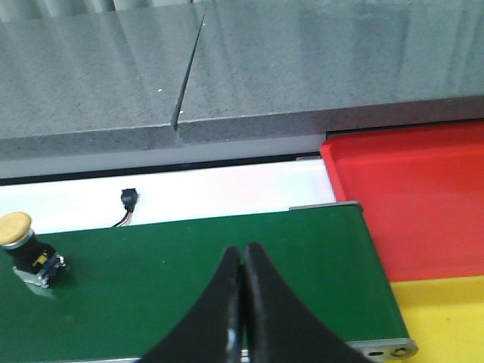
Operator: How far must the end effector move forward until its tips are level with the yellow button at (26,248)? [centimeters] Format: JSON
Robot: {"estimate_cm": 19.5}
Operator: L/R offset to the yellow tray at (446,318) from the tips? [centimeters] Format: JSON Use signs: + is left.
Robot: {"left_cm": -19.9}
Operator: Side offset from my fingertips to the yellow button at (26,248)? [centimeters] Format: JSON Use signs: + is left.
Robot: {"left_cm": 19.7}
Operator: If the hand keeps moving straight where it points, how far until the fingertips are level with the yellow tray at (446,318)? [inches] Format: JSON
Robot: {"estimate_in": 7.9}
